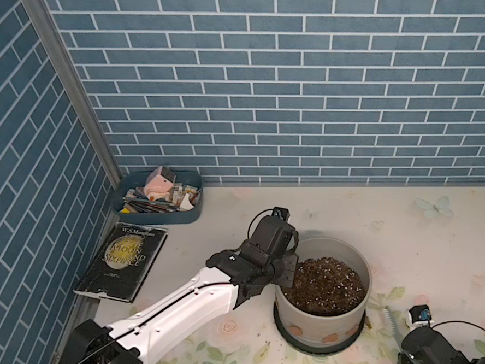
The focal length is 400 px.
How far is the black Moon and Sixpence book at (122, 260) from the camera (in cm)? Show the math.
Physical size ≈ 21.9 cm
Endpoints: (101, 296), (144, 224)
Apparent size = √((144 − 101)² + (296 − 224)²) = 84 px
Depth = focal length × physical size / apparent size = 400 × 21.9 / 84 = 104.3 cm
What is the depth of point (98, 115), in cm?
107.6
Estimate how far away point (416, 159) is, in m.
1.205
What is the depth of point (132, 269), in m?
1.015
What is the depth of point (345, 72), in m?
0.984
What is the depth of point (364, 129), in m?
1.113
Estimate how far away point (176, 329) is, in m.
0.504
